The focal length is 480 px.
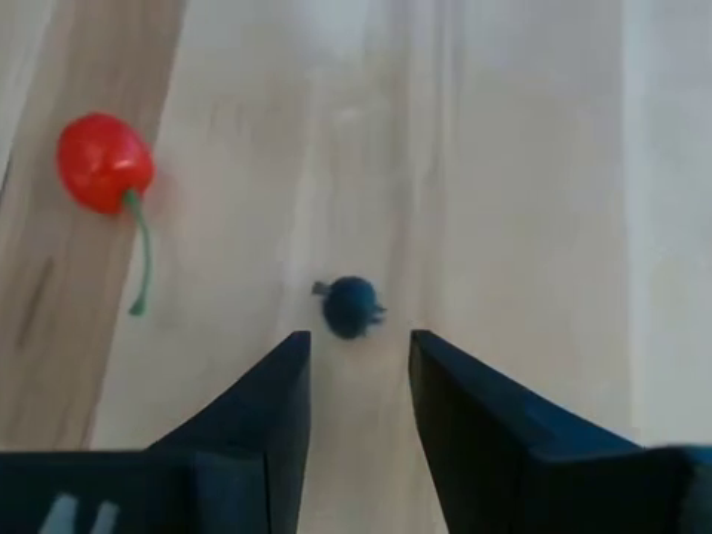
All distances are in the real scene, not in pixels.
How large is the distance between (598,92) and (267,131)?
3.75 inches

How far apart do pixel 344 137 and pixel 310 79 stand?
0.070 ft

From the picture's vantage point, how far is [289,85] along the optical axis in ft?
0.461

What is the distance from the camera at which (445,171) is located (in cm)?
13.6

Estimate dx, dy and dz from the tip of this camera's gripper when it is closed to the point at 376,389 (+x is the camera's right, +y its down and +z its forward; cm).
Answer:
(0.3, 1.2, 1.3)

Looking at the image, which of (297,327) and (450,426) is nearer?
(450,426)

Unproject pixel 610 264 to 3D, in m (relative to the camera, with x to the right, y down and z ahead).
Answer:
(0.067, -0.001, 0.132)

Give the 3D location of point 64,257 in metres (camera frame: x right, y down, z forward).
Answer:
(-0.081, -0.003, 0.127)

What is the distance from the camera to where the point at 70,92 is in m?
0.138

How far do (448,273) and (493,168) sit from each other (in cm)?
3.3

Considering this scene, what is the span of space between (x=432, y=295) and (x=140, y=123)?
9.7 cm

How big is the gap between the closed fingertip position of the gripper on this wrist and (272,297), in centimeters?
3.2

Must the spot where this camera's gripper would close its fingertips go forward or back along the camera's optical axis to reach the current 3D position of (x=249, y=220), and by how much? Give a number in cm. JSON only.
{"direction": "forward", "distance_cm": 2.2}

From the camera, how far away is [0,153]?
0.133 metres

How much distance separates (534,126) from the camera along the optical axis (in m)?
0.140

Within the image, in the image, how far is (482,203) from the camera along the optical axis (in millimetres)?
134

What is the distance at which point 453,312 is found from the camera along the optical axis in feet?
0.419

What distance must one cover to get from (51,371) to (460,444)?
0.107 meters

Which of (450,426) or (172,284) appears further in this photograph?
(172,284)

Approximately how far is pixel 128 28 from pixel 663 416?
184 millimetres

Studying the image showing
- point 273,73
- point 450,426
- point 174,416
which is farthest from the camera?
point 273,73

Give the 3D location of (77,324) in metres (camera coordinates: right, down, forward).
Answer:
(-0.075, 0.015, 0.124)

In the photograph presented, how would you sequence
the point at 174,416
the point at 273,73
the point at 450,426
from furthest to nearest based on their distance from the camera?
1. the point at 273,73
2. the point at 174,416
3. the point at 450,426

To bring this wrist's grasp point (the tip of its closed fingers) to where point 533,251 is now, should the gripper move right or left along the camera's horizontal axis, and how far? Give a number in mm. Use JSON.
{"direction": "right", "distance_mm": 45}

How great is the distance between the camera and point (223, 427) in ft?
0.202

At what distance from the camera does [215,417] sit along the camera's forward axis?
0.064 m

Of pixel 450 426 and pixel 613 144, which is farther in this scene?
pixel 613 144
